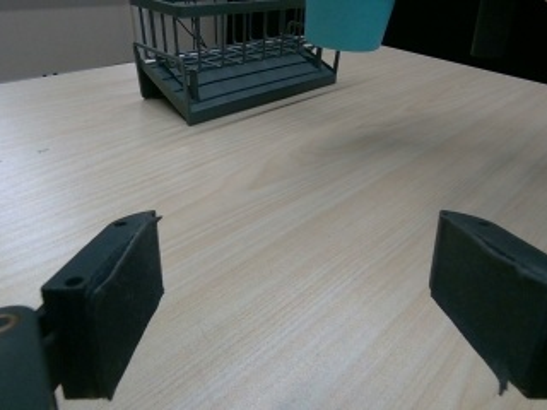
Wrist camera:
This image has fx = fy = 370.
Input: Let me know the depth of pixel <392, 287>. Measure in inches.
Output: 8.0 in.
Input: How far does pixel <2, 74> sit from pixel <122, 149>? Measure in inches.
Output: 54.6 in.
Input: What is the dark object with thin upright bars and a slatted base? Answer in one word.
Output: Rack
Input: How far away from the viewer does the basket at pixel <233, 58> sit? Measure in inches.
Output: 17.4 in.
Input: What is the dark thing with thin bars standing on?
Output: It is standing on a light wood-grain tabletop.
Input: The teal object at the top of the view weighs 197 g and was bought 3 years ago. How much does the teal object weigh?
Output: The teal object weighs 197 g.
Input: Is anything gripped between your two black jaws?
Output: No, there is nothing gripped between my jaws.
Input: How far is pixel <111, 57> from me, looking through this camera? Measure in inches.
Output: 61.3 in.
